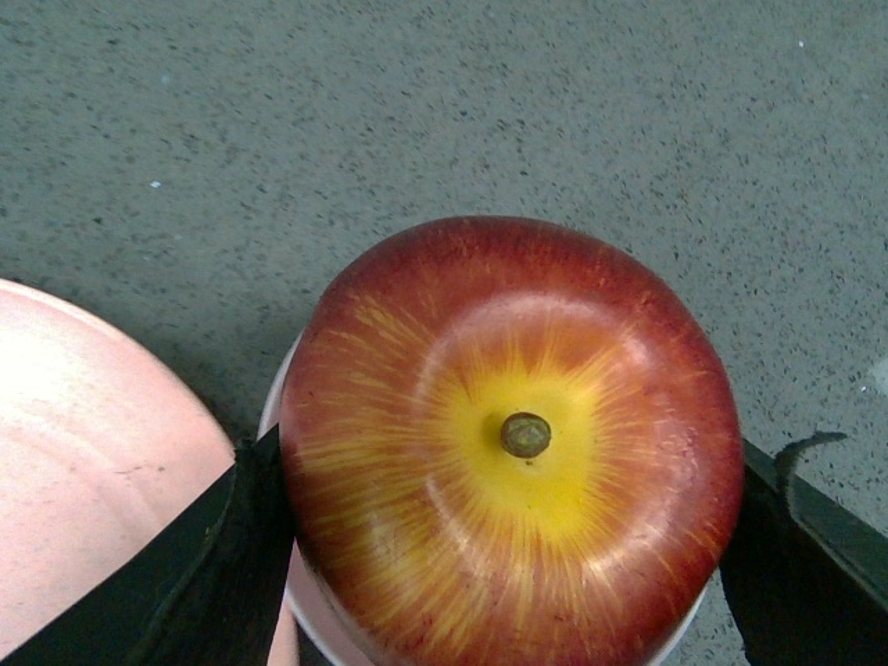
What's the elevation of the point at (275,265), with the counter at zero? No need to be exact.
0 cm
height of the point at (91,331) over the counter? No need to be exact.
3 cm
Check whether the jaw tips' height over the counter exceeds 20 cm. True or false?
false
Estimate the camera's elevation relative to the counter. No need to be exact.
18 cm
